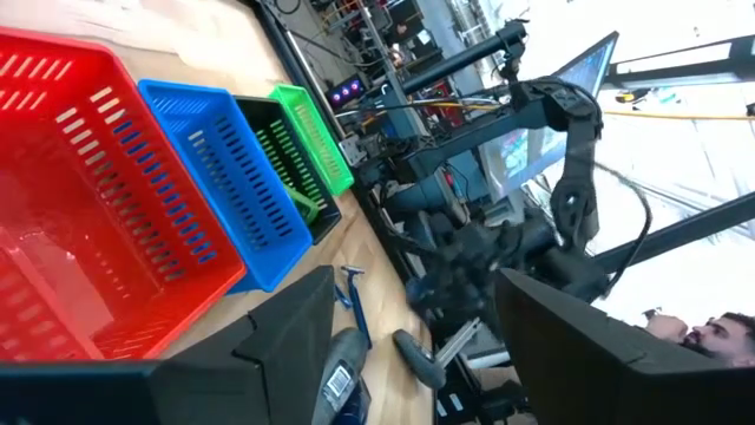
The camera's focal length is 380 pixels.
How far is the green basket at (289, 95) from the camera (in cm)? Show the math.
True span ~ 16.7 cm
Edges: (283, 85), (347, 187)
Apparent span = sqrt((347 - 283)**2 + (187 - 85)**2) = 120 px
Distance = focal length * true span / apparent span = 380 * 16.7 / 120 = 52.9 cm
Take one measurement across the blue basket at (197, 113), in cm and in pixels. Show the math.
True span ~ 16.9 cm
Edges: (191, 86), (278, 283)
Apparent span = sqrt((278 - 191)**2 + (283 - 86)**2) = 215 px
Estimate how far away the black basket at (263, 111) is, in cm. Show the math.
True span ~ 17.1 cm
Edges: (256, 98), (329, 231)
Apparent span = sqrt((329 - 256)**2 + (231 - 98)**2) = 152 px
Distance = focal length * true span / apparent span = 380 * 17.1 / 152 = 42.8 cm
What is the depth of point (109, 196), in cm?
24.7
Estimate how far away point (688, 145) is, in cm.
353.5
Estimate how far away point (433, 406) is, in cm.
69.2
